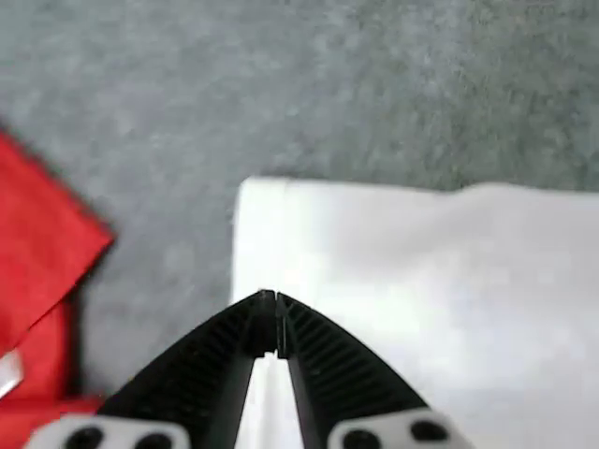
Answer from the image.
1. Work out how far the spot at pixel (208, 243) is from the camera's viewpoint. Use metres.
Approx. 0.180 meters.
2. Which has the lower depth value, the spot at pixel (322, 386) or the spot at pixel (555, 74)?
The spot at pixel (322, 386).
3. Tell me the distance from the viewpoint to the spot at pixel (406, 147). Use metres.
Approx. 0.168 meters.
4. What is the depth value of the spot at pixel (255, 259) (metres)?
Approx. 0.177 meters.
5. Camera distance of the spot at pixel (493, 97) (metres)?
Approx. 0.164 meters.
